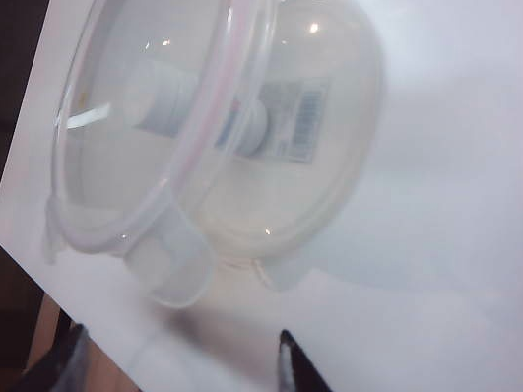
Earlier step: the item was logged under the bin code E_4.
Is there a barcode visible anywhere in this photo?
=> Yes, there is a barcode on a label.
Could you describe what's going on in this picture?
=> A clear, round plastic piece with a thick rim and tabs sits on a white surface, with a rounded translucent part beside it that has a barcode label. The view is tilted and a bit blurry, with dark gripper tips along the bottom edge. A dark area and some brown show past the edge of the white surface on the left.
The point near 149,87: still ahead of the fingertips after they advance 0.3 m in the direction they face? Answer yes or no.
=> No.
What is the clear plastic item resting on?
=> A white surface
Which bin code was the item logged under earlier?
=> E_4
